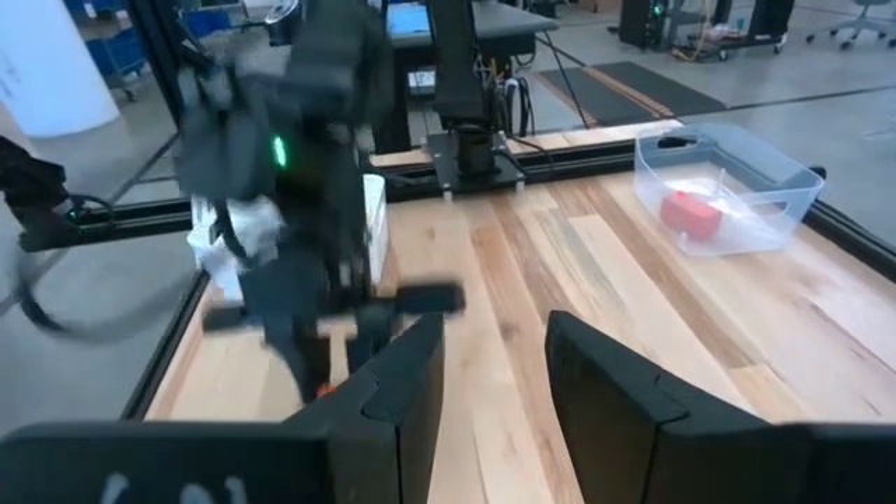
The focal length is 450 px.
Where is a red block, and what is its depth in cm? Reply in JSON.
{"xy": [689, 216], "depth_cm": 50.2}
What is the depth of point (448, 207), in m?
0.641
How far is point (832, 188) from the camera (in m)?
2.389
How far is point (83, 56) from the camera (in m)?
3.387
